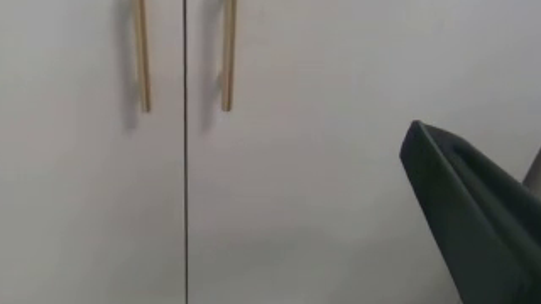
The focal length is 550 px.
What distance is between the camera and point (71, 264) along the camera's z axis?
27.76 inches

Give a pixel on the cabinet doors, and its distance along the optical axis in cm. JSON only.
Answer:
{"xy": [180, 112], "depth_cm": 57.2}

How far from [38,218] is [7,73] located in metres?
0.213

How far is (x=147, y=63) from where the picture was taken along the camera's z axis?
19.55 inches

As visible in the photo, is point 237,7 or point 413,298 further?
point 413,298

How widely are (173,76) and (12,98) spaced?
0.547ft

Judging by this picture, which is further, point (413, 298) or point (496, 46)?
point (413, 298)

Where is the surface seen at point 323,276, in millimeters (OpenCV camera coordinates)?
(69, 173, 792)

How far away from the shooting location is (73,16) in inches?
18.90

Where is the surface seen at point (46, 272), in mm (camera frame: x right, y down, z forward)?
(-307, 166, 708)

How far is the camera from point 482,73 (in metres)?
0.603

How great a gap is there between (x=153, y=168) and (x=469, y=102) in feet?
1.126

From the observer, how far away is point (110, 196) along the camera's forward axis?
2.085 ft

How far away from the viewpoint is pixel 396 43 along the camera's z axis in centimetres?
56.1

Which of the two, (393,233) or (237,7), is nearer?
(237,7)

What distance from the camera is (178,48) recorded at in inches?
20.55

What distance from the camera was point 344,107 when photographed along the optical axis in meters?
0.603

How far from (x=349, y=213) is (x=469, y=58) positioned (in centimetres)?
23.1
